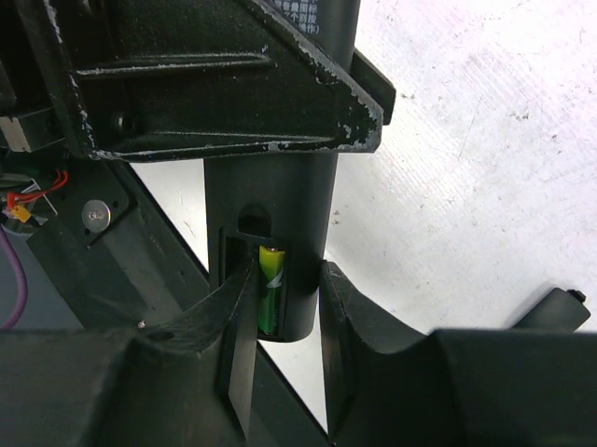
### Please estimate the fingertips' distance from the green battery seen at 270,256. Give it in centimeters.
About 2.2 cm

